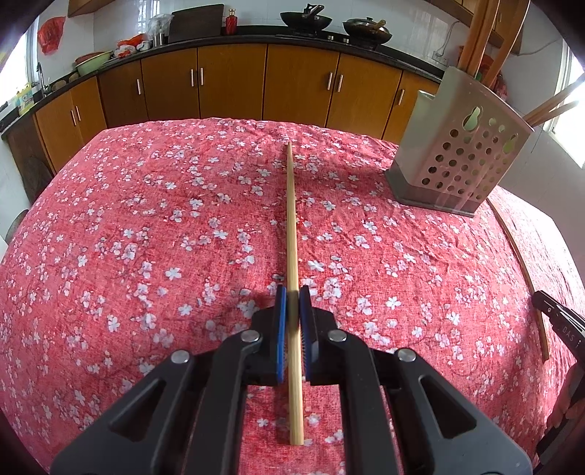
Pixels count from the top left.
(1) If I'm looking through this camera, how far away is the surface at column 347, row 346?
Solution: 7.2 cm
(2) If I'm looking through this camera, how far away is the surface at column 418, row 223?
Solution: 18.6 cm
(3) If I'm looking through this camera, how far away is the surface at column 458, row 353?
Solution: 11.0 cm
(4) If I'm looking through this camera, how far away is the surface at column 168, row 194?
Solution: 17.3 cm
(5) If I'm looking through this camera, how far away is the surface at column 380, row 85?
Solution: 97.8 cm
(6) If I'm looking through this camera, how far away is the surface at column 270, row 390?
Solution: 9.5 cm
